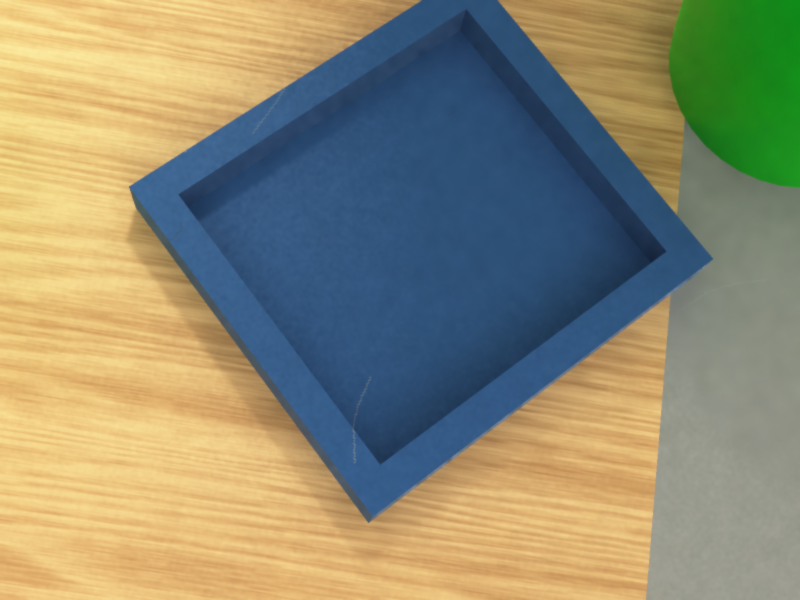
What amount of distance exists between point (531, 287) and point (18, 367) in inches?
4.71

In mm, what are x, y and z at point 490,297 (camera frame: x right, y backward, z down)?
(21, -286, -1)

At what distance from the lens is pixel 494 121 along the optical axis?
0.299 meters

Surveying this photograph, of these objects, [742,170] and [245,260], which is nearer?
[245,260]

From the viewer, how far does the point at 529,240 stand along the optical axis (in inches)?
11.46

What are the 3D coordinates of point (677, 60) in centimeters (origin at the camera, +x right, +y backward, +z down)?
(6.9, -30.0, -5.9)

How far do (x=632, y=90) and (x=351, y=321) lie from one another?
0.095 meters

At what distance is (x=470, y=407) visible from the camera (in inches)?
10.53

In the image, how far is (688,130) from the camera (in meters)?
0.307

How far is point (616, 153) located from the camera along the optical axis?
0.288 metres

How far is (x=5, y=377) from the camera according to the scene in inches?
10.75

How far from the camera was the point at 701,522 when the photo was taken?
27.9 cm

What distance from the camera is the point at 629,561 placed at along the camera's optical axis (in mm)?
275

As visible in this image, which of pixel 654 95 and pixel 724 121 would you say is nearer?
pixel 724 121

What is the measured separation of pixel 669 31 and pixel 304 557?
163mm

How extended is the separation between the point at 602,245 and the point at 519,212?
2.2 cm

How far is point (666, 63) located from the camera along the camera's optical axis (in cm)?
31.2

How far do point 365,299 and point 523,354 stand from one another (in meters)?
0.039

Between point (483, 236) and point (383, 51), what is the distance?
50mm

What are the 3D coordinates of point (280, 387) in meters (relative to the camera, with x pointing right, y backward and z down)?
(-0.026, -0.265, 0.019)
